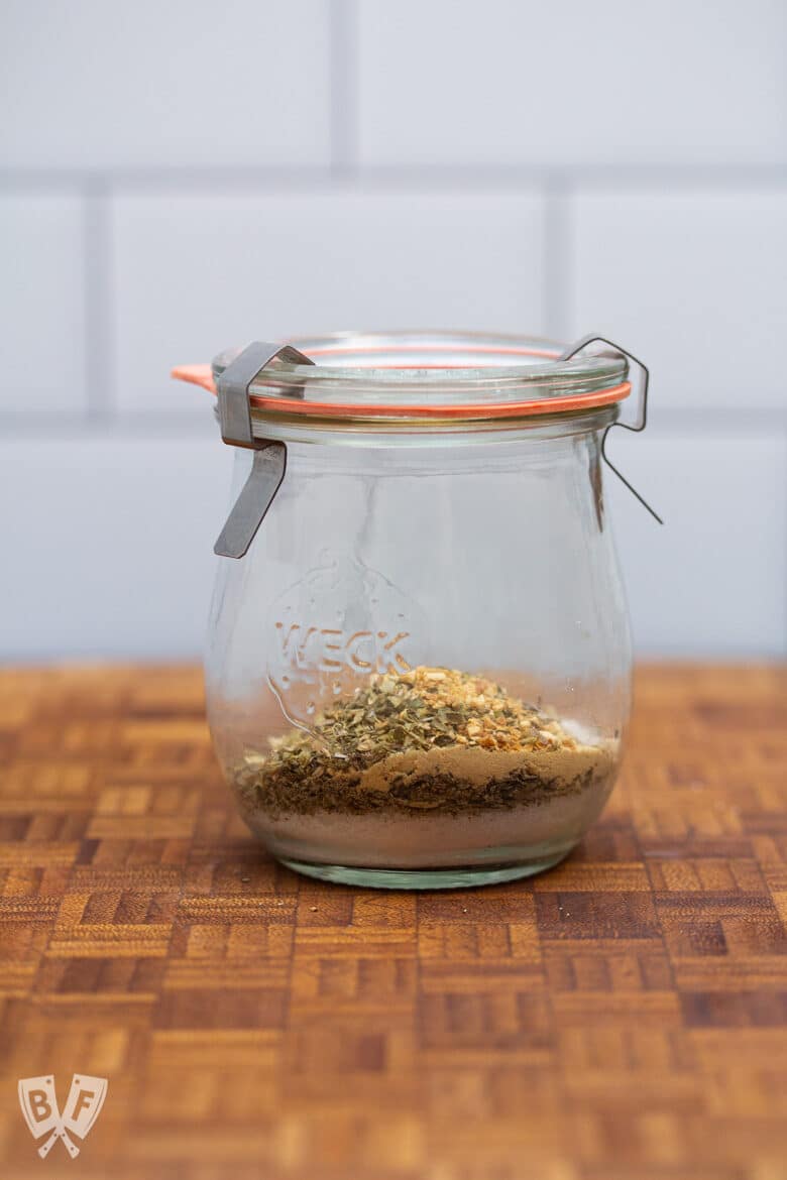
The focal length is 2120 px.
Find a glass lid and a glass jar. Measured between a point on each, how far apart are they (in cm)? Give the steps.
Glass lid: pixel (427, 377), depth ≈ 33.3 cm
Glass jar: pixel (420, 606), depth ≈ 34.8 cm
Difference in the image plane ≈ 3.6 cm
Depth difference = 34.8 − 33.3 = 1.5 cm
Straight-line distance = √(difference in the image plane² + depth difference²) = √(3.6² + 1.5²) = 3.9 cm
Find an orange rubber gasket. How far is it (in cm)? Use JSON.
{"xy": [420, 408], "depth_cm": 33.2}
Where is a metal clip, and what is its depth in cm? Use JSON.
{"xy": [244, 438], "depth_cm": 34.3}
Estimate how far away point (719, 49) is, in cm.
50.7
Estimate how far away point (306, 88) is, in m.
0.508
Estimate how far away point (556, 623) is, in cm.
35.5
